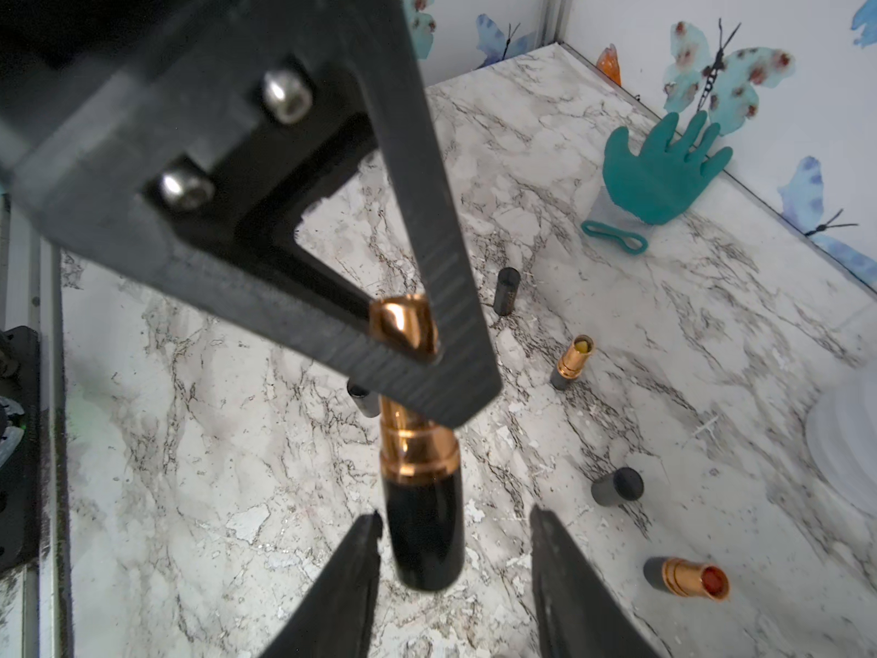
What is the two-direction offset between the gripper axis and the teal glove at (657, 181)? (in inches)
Right by 9.2 inches, then up by 1.5 inches
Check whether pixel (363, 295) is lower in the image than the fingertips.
No
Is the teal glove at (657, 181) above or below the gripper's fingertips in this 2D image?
Above
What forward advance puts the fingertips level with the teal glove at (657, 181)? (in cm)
37.6 centimeters
